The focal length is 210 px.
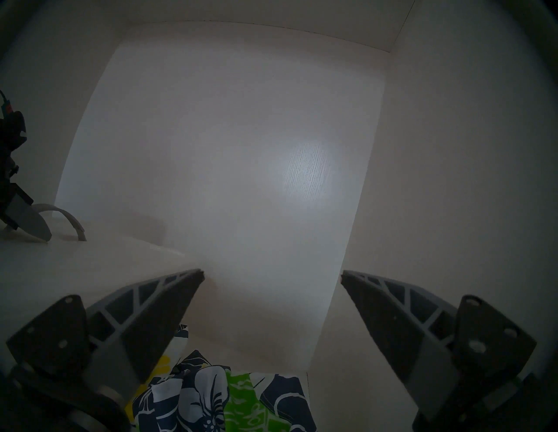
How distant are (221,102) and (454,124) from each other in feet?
1.79

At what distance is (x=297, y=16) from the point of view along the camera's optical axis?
1.717 feet

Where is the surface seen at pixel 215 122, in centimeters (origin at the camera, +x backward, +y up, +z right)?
(-56.6, 24.9, -16.5)

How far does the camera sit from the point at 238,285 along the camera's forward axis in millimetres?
535

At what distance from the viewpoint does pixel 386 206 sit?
0.37 meters

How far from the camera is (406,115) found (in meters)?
0.37

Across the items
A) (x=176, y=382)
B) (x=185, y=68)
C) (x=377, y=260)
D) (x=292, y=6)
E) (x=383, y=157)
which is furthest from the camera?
(x=185, y=68)

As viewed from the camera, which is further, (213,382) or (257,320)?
(257,320)

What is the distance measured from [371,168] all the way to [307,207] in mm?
179

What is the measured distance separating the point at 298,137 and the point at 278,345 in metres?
0.54

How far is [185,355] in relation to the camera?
436 mm

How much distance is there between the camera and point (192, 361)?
37.3 cm

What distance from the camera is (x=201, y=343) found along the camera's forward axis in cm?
50.8

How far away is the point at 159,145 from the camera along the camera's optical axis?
57.6 centimetres

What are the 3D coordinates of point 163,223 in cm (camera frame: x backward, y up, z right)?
(-56.1, -2.8, -30.7)

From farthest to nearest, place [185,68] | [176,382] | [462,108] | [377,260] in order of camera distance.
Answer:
1. [185,68]
2. [377,260]
3. [462,108]
4. [176,382]

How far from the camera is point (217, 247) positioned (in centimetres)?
54.5

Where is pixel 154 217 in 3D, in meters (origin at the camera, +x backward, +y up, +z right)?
(-0.564, -0.011, -0.335)

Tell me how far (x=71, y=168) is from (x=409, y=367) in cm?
93.7

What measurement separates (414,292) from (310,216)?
1.502ft

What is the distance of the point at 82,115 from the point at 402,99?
97.2 centimetres

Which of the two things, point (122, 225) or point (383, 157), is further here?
point (122, 225)
